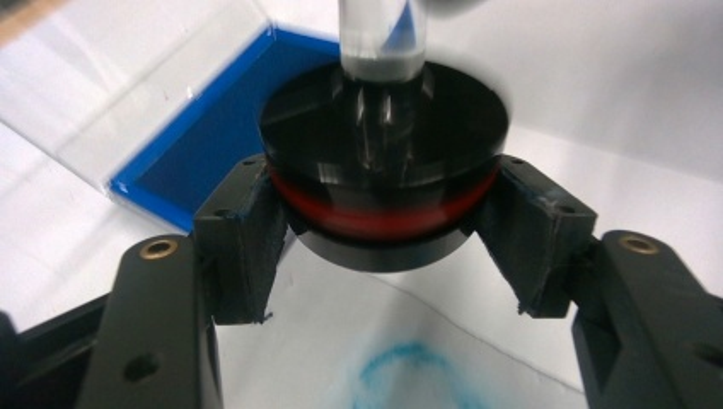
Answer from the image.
**Question:** The surface at (72, 55): how much farther than the surface at (626, 210) (metres)? Return JSON.
**Answer:** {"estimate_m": 0.122}

**Question:** Camera-to-surface at (403, 230) range (metres)? Return JSON.
**Answer:** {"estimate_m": 0.077}

**Question:** From this vantage point, how far off is the surface at (674, 287) (metres)? Return JSON.
**Answer:** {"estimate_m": 0.061}

**Question:** What is the Euclidean distance between the surface at (440, 314) and the surface at (674, 287) (metres)? Return JSON.
**Answer:** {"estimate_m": 0.085}

**Question:** Of the surface at (67, 60) and the surface at (548, 36), which is a longer way from the camera? Return JSON.
**Answer:** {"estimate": "surface at (67, 60)"}

